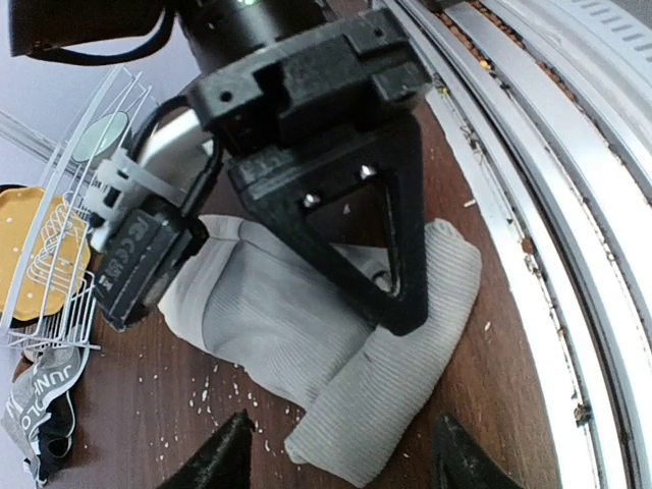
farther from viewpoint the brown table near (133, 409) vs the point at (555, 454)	the brown table near (133, 409)
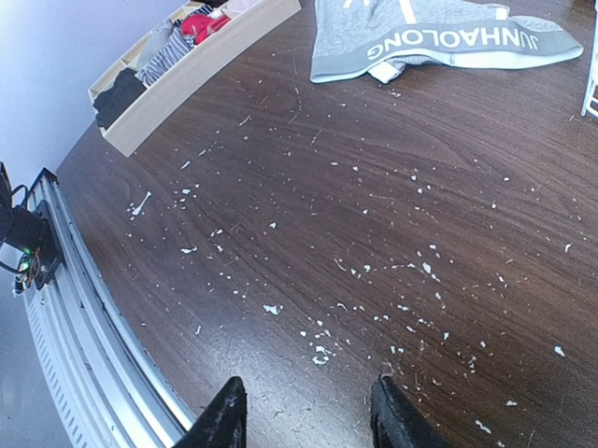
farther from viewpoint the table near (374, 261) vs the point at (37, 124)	the point at (37, 124)
